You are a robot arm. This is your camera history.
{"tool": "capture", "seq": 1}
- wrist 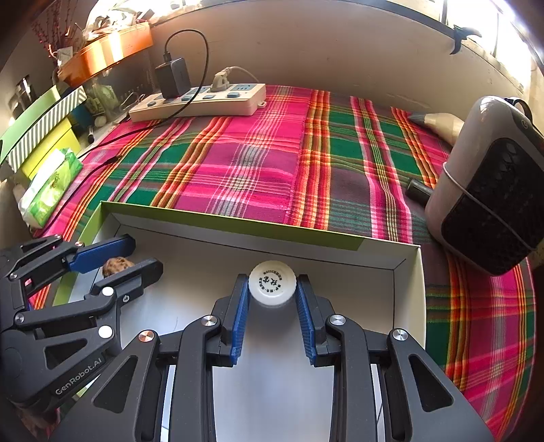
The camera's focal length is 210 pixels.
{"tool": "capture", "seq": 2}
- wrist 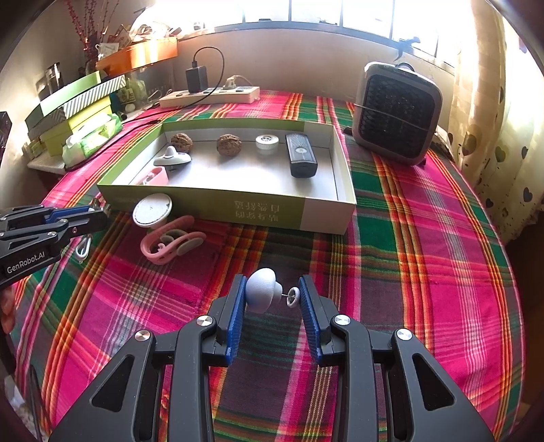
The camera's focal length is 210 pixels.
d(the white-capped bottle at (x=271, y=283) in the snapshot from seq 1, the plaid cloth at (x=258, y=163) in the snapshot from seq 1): 12.5 cm
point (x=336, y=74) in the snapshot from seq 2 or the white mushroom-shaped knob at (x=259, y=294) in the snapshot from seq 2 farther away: point (x=336, y=74) in the snapshot from seq 2
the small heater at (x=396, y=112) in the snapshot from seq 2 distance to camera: 20.0 cm
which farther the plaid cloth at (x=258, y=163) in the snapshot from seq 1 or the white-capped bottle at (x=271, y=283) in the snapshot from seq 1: the plaid cloth
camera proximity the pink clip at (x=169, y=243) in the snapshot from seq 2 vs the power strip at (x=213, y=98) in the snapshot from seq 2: the pink clip
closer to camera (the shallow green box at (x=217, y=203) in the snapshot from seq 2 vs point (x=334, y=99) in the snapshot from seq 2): the shallow green box at (x=217, y=203) in the snapshot from seq 2
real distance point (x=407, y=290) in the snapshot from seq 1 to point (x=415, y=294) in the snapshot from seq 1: 1.0 cm
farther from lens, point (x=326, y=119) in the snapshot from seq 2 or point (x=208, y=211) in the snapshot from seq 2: point (x=326, y=119) in the snapshot from seq 2
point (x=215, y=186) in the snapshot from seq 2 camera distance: 20.2 cm
